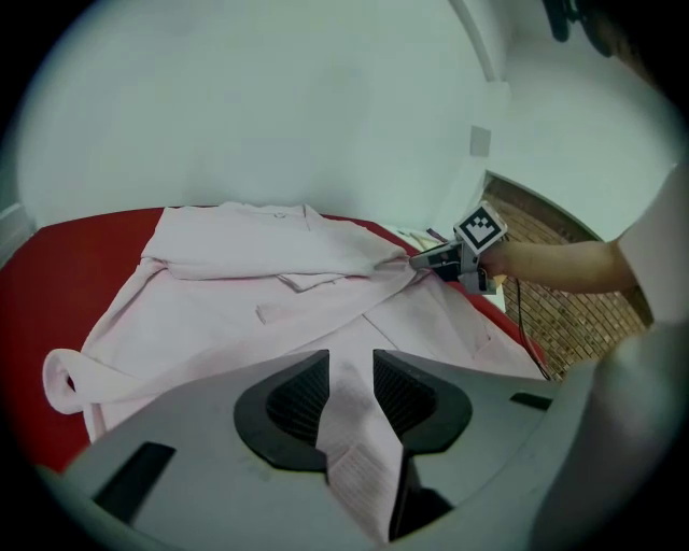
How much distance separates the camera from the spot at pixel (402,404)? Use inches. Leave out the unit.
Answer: 2.7
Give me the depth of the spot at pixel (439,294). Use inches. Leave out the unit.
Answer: 11.3
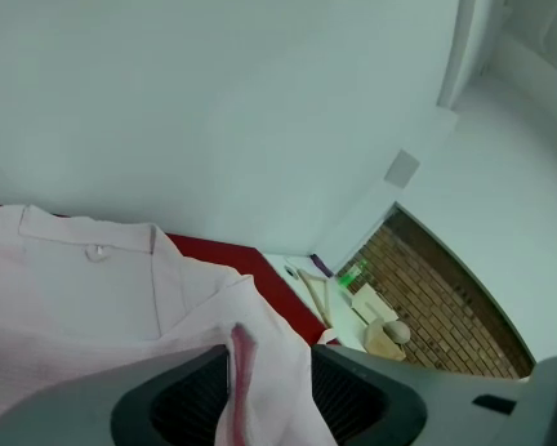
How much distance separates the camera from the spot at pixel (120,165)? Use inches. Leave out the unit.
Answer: 8.1
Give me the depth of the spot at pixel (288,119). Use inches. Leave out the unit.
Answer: 14.4
